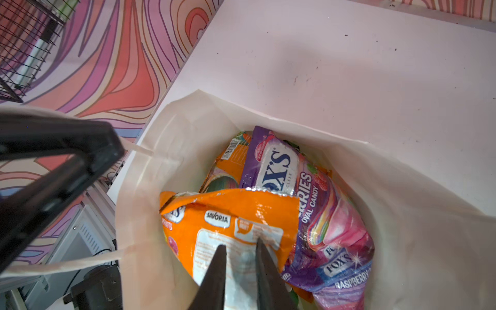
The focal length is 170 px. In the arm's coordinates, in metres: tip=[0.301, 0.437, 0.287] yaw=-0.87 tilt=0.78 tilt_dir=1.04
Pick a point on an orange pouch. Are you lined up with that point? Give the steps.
Orange pouch: at (228, 209)
Going straight down, the gripper lands at: (239, 250)
Gap right in the picture: about -0.008 m
Gap up in the picture: about 0.021 m
Picture right, in the arm's axes = (cos(yaw), sin(yaw)) = (cos(-0.87), sin(-0.87)) = (0.645, -0.764)
Picture up, in the arm's axes = (-sin(yaw), cos(yaw)) = (0.764, 0.645)
Move = gap right * picture right + gap up * picture up = -0.008 * (0.645, -0.764) + 0.021 * (0.764, 0.645) = (0.011, 0.020) m
Target = tip + move = (0.301, 0.437) + (0.011, 0.020) = (0.312, 0.457) m
Distance to move = sqrt(0.011^2 + 0.020^2) = 0.023 m
Lined up (within 0.02 m)? 0.023 >= 0.02, so no
